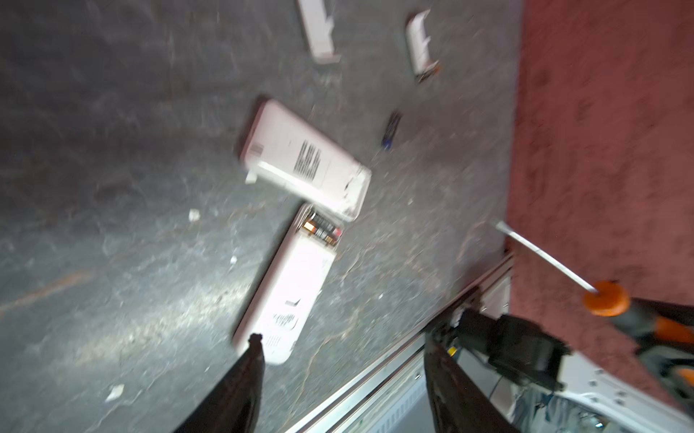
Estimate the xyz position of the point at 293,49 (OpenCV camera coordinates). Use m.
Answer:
(-0.043, -0.131, 0.208)

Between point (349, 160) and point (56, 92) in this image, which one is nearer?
point (56, 92)

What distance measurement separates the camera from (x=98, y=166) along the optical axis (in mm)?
141

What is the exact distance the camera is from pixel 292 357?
24.5 centimetres

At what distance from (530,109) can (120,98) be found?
0.736 metres

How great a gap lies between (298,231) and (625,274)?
2.263 ft

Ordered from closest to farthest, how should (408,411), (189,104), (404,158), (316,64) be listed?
(189,104), (316,64), (404,158), (408,411)

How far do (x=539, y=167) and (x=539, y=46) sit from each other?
25.1 centimetres

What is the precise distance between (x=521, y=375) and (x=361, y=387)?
0.219 metres

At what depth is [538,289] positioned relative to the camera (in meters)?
0.625

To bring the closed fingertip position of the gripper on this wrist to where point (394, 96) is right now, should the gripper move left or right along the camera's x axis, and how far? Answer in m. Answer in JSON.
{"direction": "right", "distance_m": 0.061}

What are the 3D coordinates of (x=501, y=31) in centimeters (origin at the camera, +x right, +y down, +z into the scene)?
(29.5, -32.3, 45.7)

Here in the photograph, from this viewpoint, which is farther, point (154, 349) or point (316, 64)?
point (316, 64)

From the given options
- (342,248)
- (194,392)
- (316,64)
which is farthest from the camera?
(342,248)

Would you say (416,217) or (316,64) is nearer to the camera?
(316,64)

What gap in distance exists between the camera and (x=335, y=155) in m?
0.226

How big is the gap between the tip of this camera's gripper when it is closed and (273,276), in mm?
129

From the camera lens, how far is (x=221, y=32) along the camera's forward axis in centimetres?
17.2

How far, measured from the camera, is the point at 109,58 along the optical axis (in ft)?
0.456

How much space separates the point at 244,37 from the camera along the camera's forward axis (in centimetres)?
18.2

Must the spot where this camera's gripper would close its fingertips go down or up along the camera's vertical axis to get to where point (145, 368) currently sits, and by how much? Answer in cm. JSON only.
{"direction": "down", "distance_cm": 4.8}

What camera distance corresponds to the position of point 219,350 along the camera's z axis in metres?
0.197

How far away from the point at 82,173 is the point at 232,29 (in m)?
0.130

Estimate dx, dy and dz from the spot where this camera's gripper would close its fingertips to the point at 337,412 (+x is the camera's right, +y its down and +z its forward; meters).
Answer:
(-0.007, 0.172, 0.199)

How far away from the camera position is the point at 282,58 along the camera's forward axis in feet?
0.663

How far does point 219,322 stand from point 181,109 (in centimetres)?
15.1

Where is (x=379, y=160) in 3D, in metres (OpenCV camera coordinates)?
(0.042, -0.060, 0.291)
